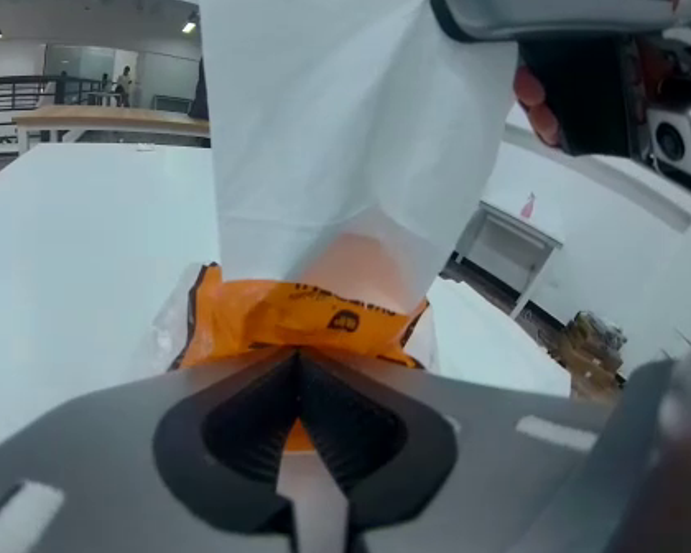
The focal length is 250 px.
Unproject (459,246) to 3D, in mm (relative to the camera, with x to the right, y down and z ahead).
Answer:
(1128, -270, 2387)

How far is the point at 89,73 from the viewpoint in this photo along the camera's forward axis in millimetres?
2191

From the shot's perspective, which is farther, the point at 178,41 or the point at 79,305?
the point at 178,41

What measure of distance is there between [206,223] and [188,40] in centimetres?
598.1

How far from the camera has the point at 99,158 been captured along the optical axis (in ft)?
1.026

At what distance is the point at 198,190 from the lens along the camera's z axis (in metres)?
0.353

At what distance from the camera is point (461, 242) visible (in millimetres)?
2370

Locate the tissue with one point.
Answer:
[324,106]

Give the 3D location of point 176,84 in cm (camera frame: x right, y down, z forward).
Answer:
(-337.1, -390.0, 334.2)

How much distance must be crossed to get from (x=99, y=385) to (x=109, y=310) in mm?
66

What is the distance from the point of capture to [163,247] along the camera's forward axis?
0.726ft

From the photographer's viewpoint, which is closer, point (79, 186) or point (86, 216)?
point (86, 216)

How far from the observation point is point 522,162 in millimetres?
1817

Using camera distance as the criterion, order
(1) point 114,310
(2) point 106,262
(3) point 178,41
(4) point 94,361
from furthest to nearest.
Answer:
(3) point 178,41, (2) point 106,262, (1) point 114,310, (4) point 94,361

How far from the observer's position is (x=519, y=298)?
7.015 ft

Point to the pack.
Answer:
(301, 318)

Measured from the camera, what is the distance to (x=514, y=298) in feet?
7.113

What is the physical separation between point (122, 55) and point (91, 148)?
5922 millimetres

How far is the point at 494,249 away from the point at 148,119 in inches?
109.43
